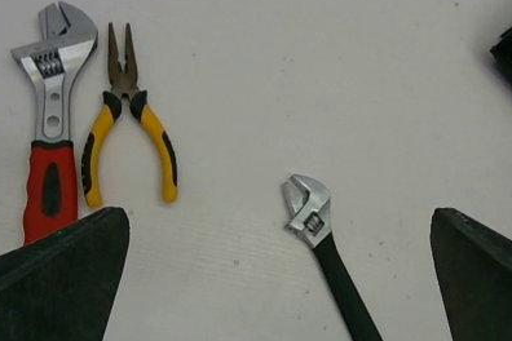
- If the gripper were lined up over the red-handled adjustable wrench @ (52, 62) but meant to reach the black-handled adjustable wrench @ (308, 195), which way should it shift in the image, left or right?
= right
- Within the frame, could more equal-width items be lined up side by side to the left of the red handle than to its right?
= no
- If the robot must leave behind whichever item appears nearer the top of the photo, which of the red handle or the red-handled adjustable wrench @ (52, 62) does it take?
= the red handle
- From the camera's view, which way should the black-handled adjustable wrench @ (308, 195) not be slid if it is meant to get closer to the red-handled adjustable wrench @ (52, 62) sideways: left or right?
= right
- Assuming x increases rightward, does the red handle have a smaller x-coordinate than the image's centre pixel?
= yes
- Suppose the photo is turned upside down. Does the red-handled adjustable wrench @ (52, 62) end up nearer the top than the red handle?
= no
